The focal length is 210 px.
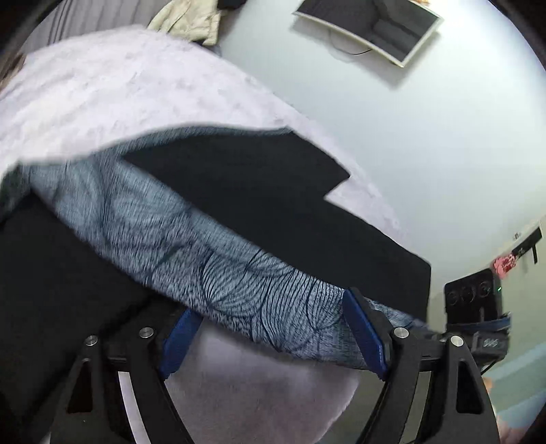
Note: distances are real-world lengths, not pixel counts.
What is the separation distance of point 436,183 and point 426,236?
0.285m

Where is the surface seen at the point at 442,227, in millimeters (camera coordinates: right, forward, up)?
(845, 808, 25)

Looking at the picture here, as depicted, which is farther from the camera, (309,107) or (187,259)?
(309,107)

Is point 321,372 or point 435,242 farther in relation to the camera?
point 435,242

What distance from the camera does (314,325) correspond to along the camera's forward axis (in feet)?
0.385

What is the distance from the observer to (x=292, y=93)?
1.075 meters

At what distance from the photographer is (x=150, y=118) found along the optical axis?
0.199 meters

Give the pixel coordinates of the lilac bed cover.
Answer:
(102, 85)

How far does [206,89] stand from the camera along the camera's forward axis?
0.969 ft

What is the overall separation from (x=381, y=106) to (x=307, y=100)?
44.0cm

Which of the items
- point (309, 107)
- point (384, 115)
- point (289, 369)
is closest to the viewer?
point (289, 369)

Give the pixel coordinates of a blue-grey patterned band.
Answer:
[222, 269]

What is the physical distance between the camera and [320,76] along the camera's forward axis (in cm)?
90.3

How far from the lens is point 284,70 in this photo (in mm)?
1032

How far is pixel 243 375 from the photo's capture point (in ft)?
0.392

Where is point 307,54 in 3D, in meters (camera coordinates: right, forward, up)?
(0.191, 0.878, 1.023)

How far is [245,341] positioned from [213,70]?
0.520m

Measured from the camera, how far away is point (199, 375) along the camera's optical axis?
0.106 metres

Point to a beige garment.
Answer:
(191, 20)

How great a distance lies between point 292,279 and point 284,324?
0.094 feet

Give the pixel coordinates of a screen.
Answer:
(369, 30)
